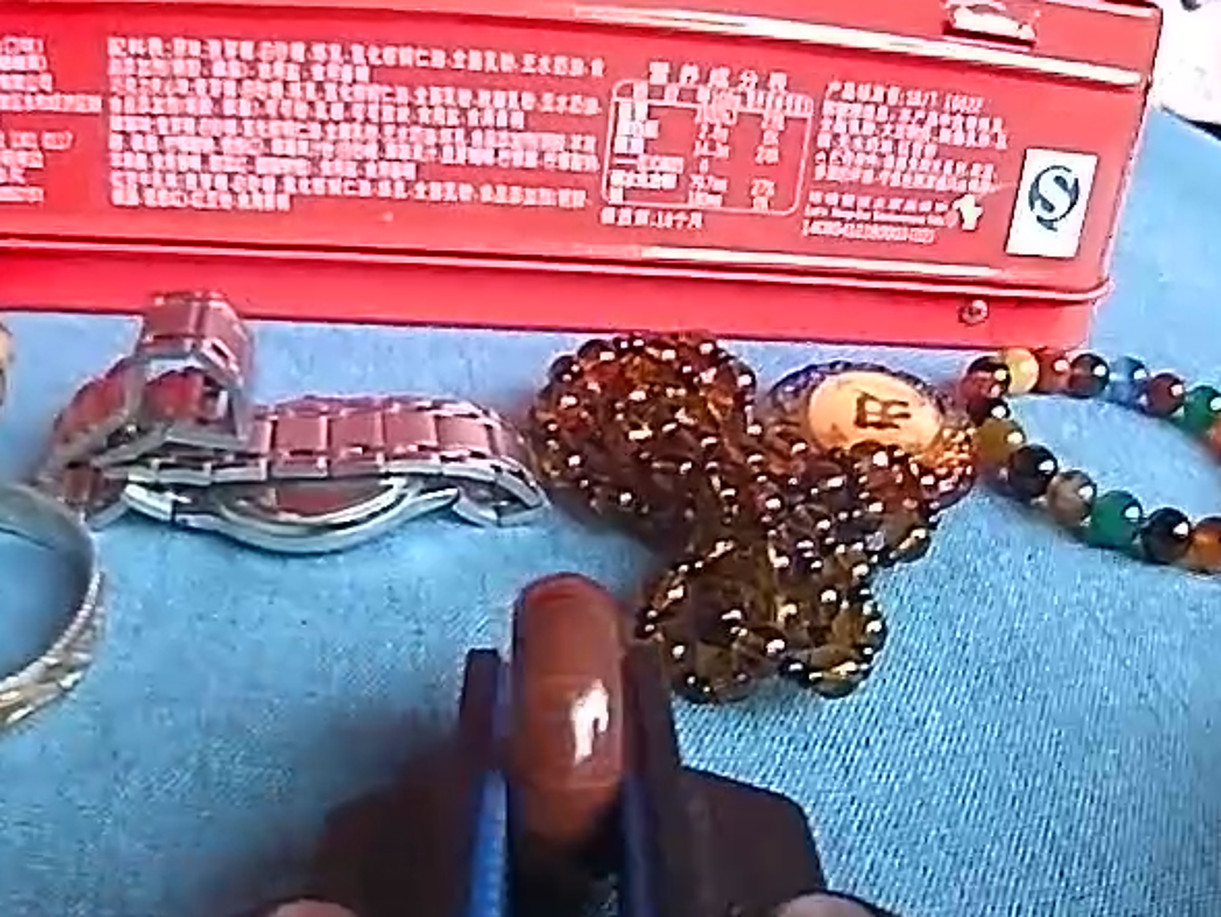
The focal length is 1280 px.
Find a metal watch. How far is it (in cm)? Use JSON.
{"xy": [162, 437], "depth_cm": 15.3}
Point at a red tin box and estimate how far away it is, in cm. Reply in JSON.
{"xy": [323, 73], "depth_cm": 19.5}
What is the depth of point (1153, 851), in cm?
12.0
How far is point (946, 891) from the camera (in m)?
0.114
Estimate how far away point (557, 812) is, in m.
0.097
